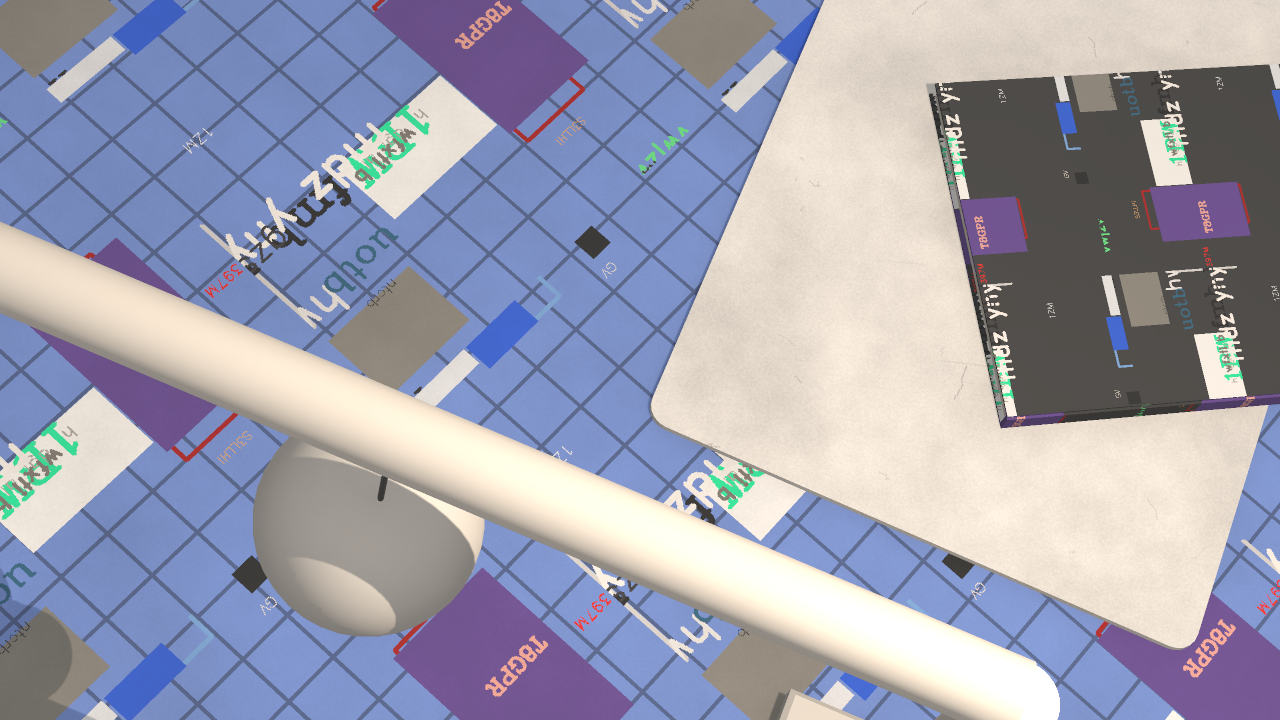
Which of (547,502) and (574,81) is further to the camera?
(574,81)

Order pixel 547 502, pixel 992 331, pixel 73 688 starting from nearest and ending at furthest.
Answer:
pixel 547 502
pixel 73 688
pixel 992 331

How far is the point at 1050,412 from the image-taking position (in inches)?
34.94

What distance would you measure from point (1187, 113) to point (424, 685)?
0.37 meters

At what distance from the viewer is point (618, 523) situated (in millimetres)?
527

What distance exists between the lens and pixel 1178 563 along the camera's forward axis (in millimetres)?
883

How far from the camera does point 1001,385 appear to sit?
2.915 ft

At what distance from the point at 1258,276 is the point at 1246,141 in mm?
58

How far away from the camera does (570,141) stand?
91.2cm

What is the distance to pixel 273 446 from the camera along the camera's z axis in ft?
2.78

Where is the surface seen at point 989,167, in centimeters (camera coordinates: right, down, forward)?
(13.3, -7.3, 92.3)

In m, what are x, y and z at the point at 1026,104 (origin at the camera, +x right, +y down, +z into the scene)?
(0.149, -0.098, 0.936)

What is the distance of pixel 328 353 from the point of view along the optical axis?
864 millimetres

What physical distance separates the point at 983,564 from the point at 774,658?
0.280 ft

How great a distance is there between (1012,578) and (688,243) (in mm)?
171

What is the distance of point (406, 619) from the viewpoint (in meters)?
0.59

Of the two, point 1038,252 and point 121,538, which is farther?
point 1038,252

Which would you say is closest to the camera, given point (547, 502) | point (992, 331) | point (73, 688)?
point (547, 502)

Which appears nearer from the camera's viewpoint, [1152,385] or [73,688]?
[73,688]

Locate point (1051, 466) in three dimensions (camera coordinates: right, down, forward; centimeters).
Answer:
(15.0, 3.9, 89.0)

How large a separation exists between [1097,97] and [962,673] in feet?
1.51

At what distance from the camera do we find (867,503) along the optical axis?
34.34 inches

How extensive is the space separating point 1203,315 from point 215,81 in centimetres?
37.8
